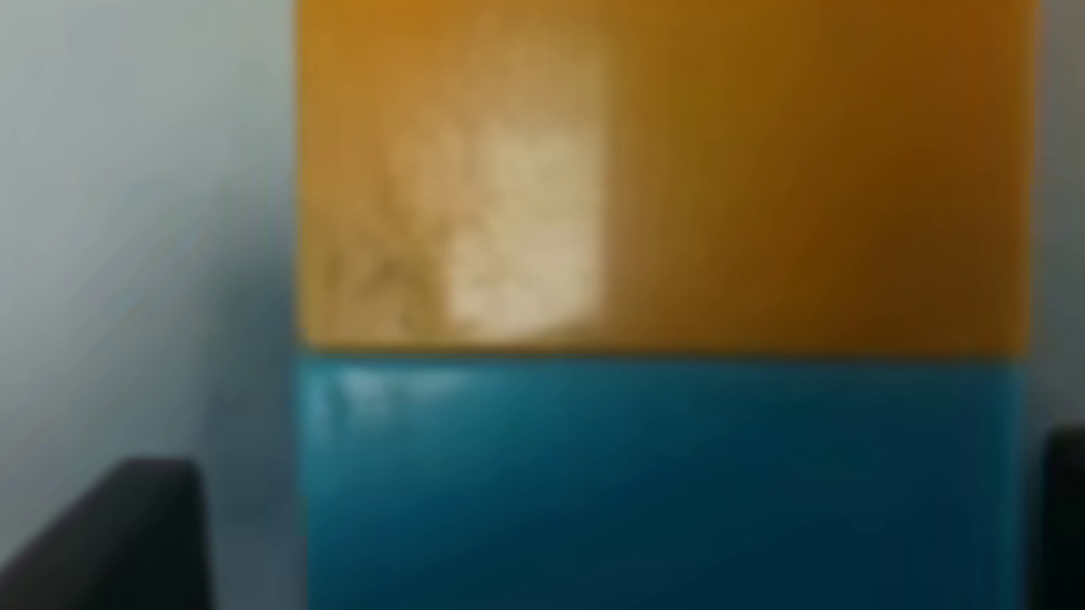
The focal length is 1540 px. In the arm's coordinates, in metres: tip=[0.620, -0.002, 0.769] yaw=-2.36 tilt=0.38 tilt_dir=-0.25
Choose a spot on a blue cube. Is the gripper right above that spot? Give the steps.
Blue cube: pixel (654, 522)
Where the gripper would land: (588, 517)
Error right in the image ≈ 0.007 m
Error up in the image ≈ 0.009 m
Image right, in the arm's axes = (cos(yaw), sin(yaw)) = (cos(-2.36), sin(-2.36)) = (-0.710, -0.704)
Image up, in the arm's axes = (-sin(yaw), cos(yaw)) = (0.704, -0.710)
Move = error right * image right + error up * image up = 0.007 * (-0.710, -0.704) + 0.009 * (0.704, -0.710) = (0.001, -0.011) m
Goal = tip + move = (0.620, -0.002) + (0.001, -0.011) = (0.621, -0.013) m
Distance to move = sqrt(0.001^2 + (-0.011)^2) = 0.011 m
Lined up (within 0.02 m)? 0.011 < 0.02, so yes
